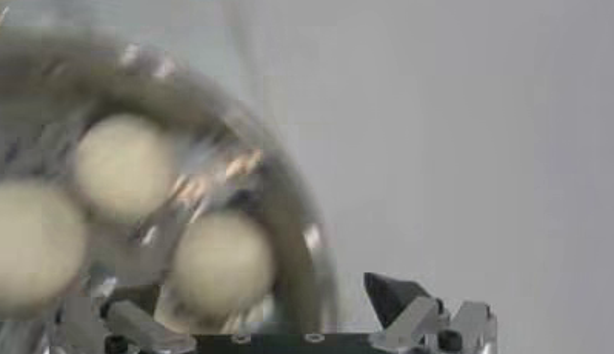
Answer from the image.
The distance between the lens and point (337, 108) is 65.1 centimetres.
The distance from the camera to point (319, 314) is 33.6 centimetres.
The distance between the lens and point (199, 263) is 33.4 centimetres.
